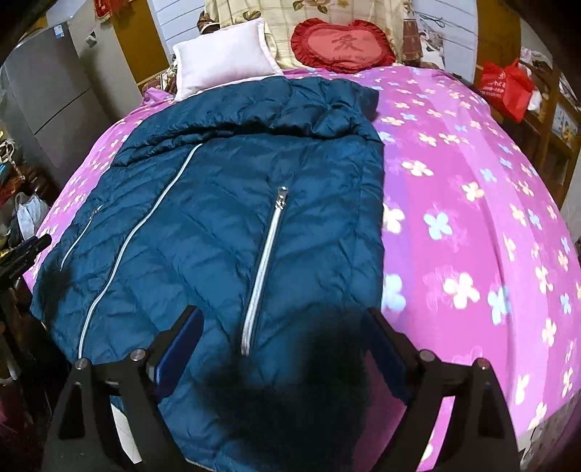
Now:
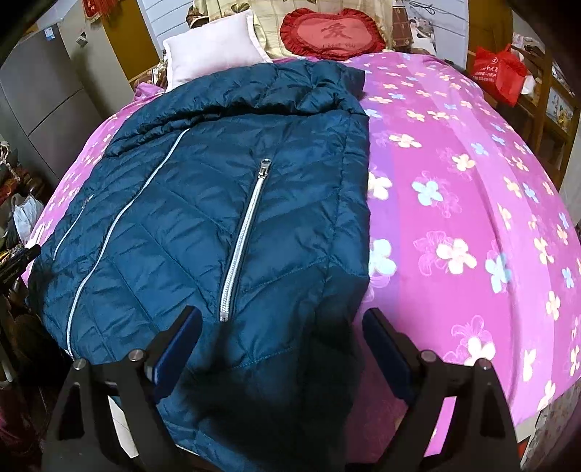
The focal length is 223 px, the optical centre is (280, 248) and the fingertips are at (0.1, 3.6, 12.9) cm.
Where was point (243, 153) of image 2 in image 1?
[260, 179]
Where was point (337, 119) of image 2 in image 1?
[354, 147]
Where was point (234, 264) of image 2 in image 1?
[254, 300]
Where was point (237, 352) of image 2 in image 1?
[259, 384]
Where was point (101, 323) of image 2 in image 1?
[117, 347]
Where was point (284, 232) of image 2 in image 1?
[304, 269]
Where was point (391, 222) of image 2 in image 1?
[403, 257]
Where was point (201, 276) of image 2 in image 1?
[221, 309]
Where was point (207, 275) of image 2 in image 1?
[227, 309]
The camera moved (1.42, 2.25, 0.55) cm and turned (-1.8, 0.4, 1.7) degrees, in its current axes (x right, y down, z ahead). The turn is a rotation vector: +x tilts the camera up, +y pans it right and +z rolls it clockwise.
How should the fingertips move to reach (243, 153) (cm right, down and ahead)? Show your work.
In image 1: (260, 179)
Lens distortion: too large to triangulate
Depth by eye ≈ 22.8 cm
Right of the camera ≈ -4.1 cm
Down from the camera ≈ -10.4 cm
From the fingertips = (right, down, depth) − fingertips = (-4.1, -10.4, 22.8) − (0.1, 3.6, 12.9) = (-4.2, -14.0, 9.9) cm
Between the fingers? no
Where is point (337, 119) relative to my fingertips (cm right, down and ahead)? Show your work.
In image 1: (354, 147)
Lens distortion: too large to triangulate
Depth by eye ≈ 22.9 cm
Right of the camera ≈ 6.9 cm
Down from the camera ≈ -15.4 cm
From the fingertips = (right, down, depth) − fingertips = (6.9, -15.4, 22.9) − (0.1, 3.6, 12.9) = (6.8, -19.0, 10.0) cm
Between the fingers? no
